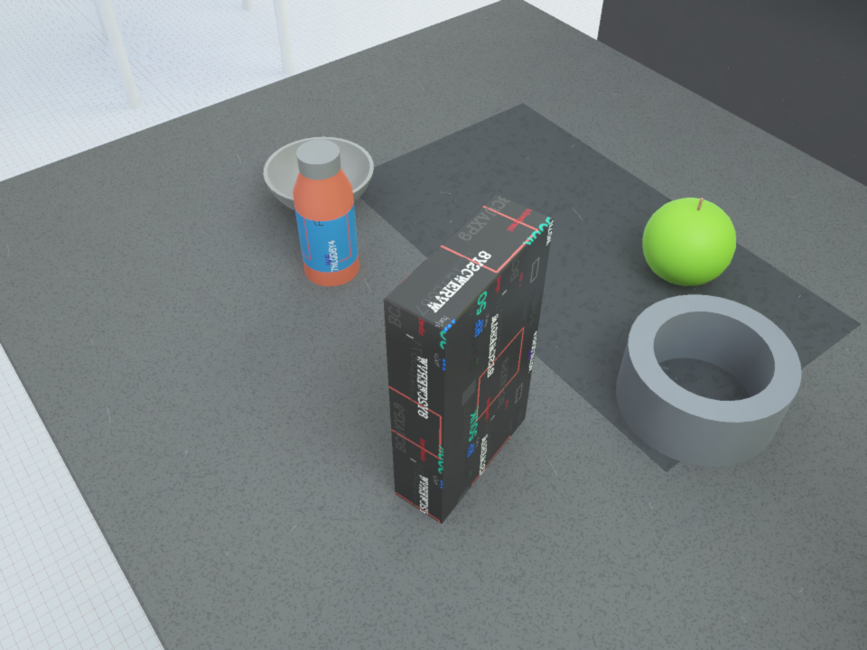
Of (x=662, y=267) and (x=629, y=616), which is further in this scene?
(x=662, y=267)

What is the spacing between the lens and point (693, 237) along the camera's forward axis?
0.58 meters

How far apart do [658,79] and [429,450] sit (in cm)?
56.6

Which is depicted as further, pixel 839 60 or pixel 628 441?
pixel 839 60

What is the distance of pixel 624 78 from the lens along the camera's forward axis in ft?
2.76

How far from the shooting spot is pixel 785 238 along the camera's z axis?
0.67 metres

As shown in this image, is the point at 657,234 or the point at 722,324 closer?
the point at 722,324

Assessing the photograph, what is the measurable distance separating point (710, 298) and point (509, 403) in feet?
0.55

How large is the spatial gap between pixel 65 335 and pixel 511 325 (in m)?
0.35

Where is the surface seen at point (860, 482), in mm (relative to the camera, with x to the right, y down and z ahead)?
(269, 99, 508)

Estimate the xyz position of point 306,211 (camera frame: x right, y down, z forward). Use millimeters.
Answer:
(-91, -81, 577)

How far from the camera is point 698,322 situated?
55.1cm

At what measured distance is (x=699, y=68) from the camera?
1.02 meters

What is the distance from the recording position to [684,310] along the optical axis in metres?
0.54

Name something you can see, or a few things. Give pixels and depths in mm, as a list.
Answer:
- box (464,352): 392 mm

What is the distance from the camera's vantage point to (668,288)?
627mm

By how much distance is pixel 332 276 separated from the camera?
0.62m

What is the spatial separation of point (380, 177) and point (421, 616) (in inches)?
15.91
